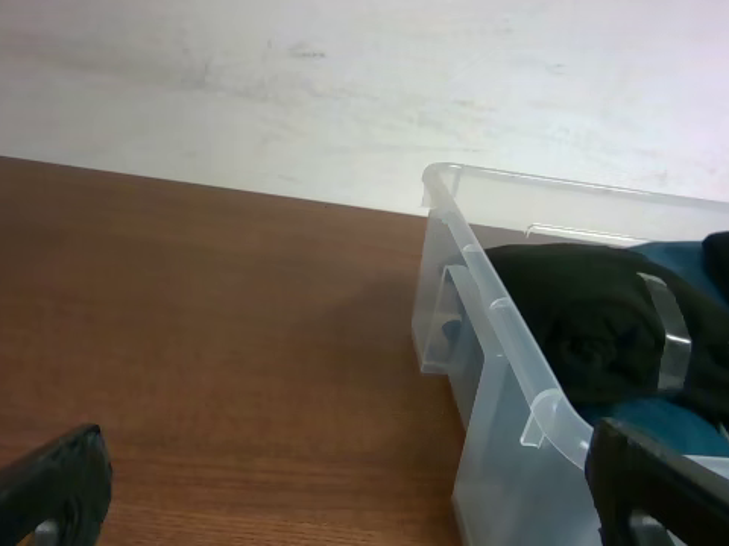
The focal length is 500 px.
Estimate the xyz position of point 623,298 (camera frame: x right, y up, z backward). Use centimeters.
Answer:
(13.4, -1.3, -25.7)

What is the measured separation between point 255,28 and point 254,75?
0.05 m

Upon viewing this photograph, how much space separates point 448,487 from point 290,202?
0.41 meters

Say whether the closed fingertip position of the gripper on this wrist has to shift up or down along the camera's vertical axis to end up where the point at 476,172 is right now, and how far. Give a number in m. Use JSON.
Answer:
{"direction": "up", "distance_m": 0.110}

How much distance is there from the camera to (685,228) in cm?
40.4

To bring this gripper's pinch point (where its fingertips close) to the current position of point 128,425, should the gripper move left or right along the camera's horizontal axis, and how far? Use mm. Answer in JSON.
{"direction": "left", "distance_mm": 139}

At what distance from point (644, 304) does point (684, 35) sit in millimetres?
442

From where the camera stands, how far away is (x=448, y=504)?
282mm

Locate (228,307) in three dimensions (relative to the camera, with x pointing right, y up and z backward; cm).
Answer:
(-11.3, -2.8, -40.9)

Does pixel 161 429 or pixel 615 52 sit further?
pixel 615 52

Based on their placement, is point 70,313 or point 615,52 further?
point 615,52

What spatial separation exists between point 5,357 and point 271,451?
19.2cm

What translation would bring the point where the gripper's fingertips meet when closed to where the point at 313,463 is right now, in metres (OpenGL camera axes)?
(-0.027, -0.079, -0.196)

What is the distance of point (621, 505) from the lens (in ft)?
0.28

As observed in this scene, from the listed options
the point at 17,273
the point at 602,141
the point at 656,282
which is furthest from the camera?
the point at 602,141

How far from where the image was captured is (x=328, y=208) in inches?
24.33

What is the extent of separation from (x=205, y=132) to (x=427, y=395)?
1.382 ft

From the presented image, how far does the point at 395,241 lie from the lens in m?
0.57

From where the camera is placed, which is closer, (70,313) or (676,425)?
(676,425)

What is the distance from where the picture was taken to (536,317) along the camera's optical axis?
26.4 cm

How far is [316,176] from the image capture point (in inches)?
24.33

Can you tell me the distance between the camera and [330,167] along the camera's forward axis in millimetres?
612

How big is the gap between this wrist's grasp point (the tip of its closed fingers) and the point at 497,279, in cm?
15.6

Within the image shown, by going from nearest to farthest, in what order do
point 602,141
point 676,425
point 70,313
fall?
point 676,425, point 70,313, point 602,141

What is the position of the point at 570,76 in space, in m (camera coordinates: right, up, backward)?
(0.232, 0.222, -0.560)

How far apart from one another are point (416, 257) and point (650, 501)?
467 mm

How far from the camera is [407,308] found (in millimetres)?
451
